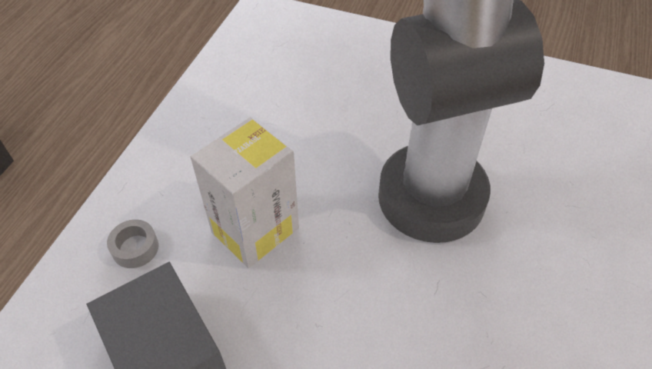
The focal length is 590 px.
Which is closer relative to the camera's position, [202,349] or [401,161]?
[202,349]

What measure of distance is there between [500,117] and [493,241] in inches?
7.41

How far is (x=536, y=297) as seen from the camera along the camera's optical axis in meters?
0.591

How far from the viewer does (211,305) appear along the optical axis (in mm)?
587

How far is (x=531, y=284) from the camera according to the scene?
1.968 ft

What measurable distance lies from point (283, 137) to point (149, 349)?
0.318 meters

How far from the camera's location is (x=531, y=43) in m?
0.472

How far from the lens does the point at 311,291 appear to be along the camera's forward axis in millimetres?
596

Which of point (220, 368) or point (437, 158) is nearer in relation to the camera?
point (220, 368)

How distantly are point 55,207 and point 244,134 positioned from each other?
4.688 feet

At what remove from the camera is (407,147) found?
668 millimetres

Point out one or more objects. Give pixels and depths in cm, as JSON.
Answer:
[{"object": "box", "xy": [248, 190], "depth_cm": 52.5}]

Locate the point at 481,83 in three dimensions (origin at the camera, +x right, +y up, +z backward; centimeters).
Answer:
(12.4, 8.1, -47.2)

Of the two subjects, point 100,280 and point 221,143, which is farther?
point 100,280

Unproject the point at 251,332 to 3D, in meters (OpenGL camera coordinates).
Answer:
(-0.071, -0.142, -0.569)

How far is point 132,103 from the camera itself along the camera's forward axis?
2.047 m

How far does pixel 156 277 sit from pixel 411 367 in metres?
0.248

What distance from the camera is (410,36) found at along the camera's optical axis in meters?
0.480
